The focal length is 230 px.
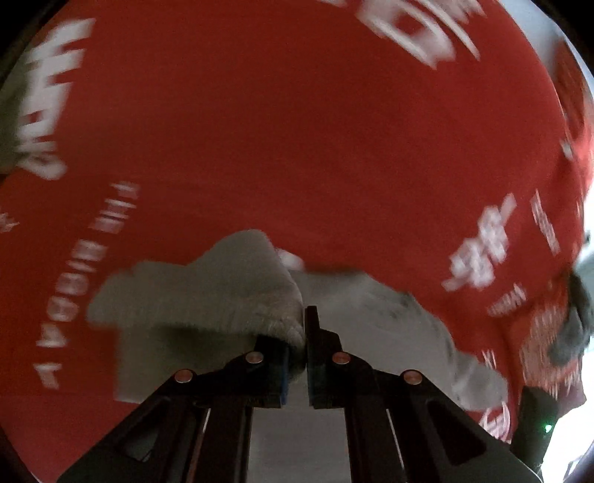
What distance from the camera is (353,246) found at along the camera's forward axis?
303 millimetres

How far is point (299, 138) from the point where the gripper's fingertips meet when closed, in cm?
17.0

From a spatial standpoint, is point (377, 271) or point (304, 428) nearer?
point (304, 428)

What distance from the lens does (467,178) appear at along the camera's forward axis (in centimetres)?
23.4

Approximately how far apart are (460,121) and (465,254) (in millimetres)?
217

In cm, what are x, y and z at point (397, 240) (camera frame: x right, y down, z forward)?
(13.5, -1.7, 29.3)

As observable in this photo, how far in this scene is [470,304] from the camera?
40.9 centimetres

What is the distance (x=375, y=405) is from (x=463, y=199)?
1.019 ft

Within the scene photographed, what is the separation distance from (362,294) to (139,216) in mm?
357

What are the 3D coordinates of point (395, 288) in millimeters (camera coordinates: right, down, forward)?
(165, 60, 363)

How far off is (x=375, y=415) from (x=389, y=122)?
245mm

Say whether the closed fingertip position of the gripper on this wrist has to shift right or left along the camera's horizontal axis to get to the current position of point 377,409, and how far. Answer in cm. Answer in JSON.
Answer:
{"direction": "right", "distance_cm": 2.2}

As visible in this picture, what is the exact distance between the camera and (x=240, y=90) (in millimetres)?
178

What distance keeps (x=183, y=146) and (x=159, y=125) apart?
1.66 inches

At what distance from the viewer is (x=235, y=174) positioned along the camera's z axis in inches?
9.34

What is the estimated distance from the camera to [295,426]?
202 millimetres

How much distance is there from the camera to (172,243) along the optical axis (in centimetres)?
27.5

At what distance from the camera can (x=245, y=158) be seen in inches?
8.86

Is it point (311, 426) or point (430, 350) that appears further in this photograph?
point (430, 350)

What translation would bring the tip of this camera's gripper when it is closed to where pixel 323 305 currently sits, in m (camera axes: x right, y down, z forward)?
(0.034, 0.037, 0.175)

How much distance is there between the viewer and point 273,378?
6.8 cm

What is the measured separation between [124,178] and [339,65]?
0.975ft

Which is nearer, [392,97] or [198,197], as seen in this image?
[392,97]

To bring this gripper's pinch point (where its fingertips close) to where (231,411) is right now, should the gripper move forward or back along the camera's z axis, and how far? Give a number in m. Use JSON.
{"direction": "back", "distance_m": 0.080}

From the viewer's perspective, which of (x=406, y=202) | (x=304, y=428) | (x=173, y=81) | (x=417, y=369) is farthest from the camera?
(x=417, y=369)

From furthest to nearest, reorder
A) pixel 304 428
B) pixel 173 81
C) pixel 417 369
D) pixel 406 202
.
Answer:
pixel 417 369 → pixel 406 202 → pixel 304 428 → pixel 173 81

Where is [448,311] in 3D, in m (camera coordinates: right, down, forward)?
(0.326, 0.127, 0.412)
